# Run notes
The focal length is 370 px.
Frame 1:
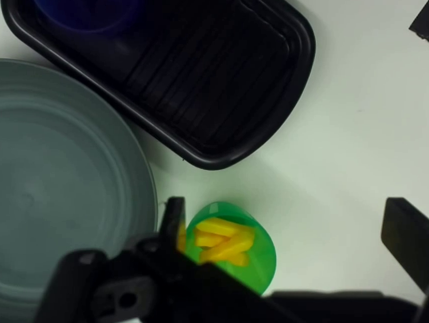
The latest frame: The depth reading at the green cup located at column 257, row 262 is 314 millimeters.
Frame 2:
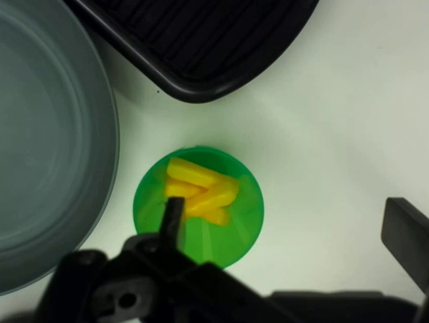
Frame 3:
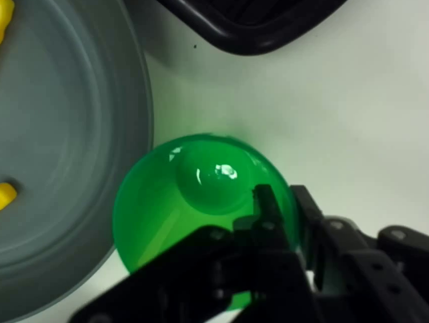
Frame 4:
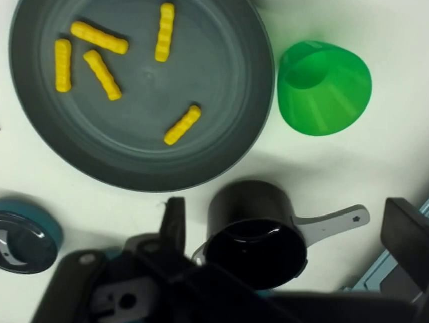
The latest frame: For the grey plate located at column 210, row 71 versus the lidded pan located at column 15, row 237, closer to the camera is the grey plate.
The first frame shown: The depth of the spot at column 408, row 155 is 346 millimeters.
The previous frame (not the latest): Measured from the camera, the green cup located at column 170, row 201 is 200 millimeters away.
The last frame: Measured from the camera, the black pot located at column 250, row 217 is 375 millimeters away.
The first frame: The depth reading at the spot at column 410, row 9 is 325 millimeters.
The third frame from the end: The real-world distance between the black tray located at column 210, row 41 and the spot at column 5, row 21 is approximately 145 millimeters.
